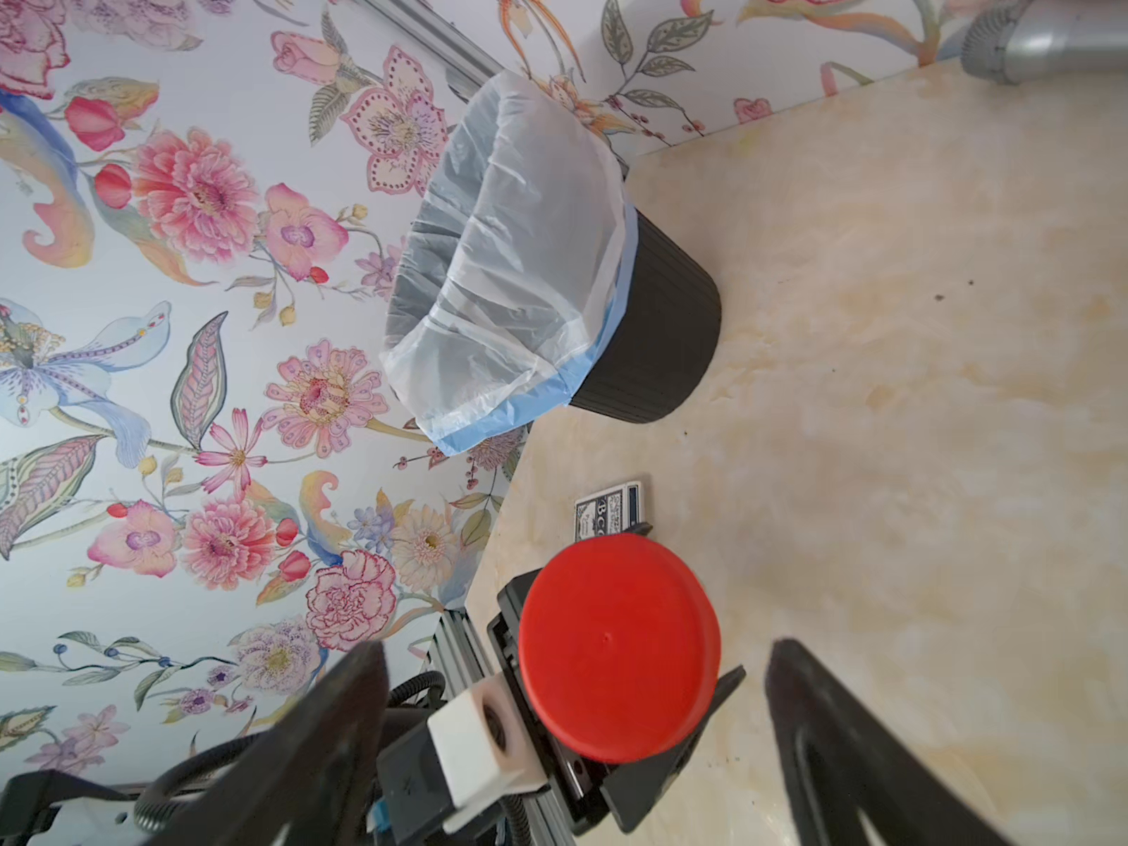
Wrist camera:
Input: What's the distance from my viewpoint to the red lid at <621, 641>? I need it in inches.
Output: 6.2 in, roughly.
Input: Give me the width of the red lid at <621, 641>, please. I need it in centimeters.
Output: Best guess: 6.7 cm.
